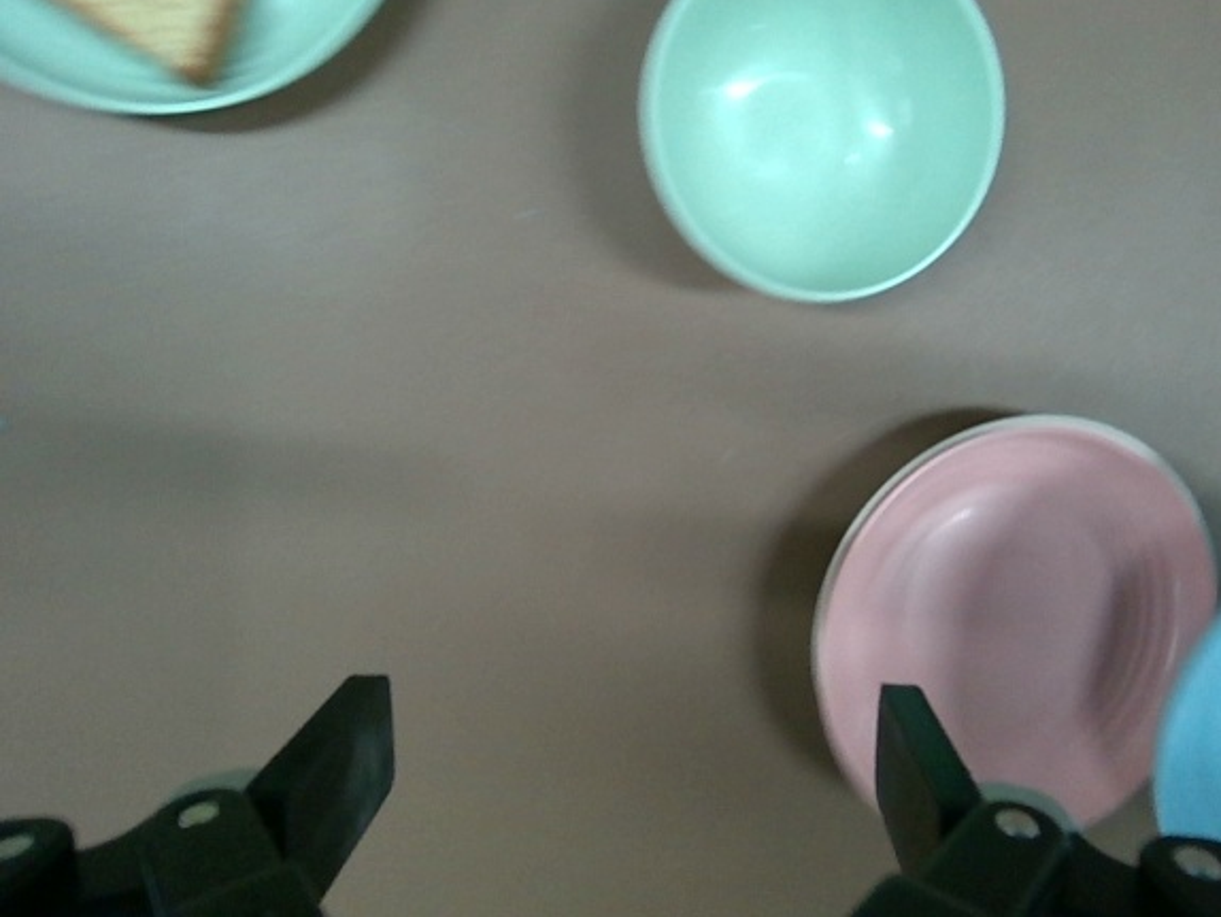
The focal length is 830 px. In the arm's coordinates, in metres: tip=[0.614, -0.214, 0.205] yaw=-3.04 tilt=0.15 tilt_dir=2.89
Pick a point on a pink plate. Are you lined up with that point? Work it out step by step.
Pink plate: pixel (1028, 575)
Going straight down, the gripper lands at: (601, 493)
Error right in the image ≈ 0.198 m
Error up in the image ≈ -0.047 m
Image right, in the arm's axes = (cos(yaw), sin(yaw)) = (cos(-3.04), sin(-3.04)) = (-0.995, -0.101)
Image up, in the arm's axes = (-sin(yaw), cos(yaw)) = (0.101, -0.995)
Move = error right * image right + error up * image up = 0.198 * (-0.995, -0.101) + (-0.047) * (0.101, -0.995) = (-0.202, 0.027) m
Target = tip + move = (0.614, -0.214) + (-0.202, 0.027) = (0.412, -0.187) m
Distance to move = sqrt((-0.202)^2 + 0.027^2) = 0.204 m
Lined up (within 0.02 m)? 0.204 >= 0.02, so no
